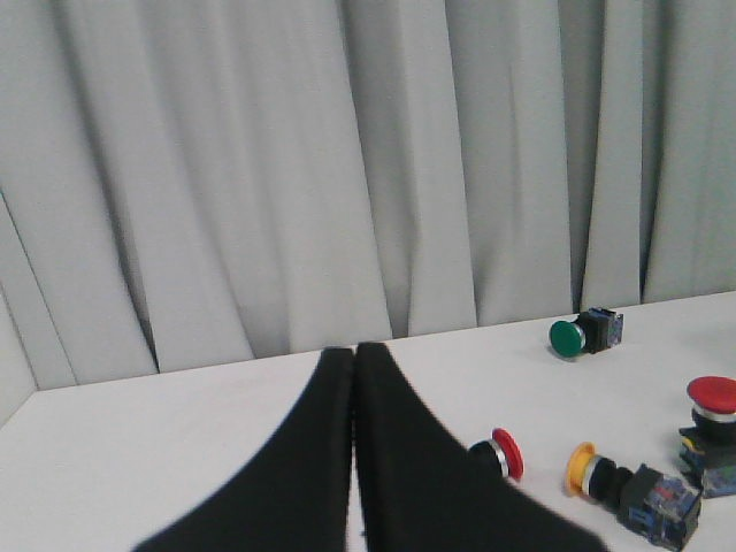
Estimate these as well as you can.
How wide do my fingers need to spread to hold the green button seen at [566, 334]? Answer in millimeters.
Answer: approximately 34mm
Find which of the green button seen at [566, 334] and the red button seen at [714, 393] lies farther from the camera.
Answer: the green button
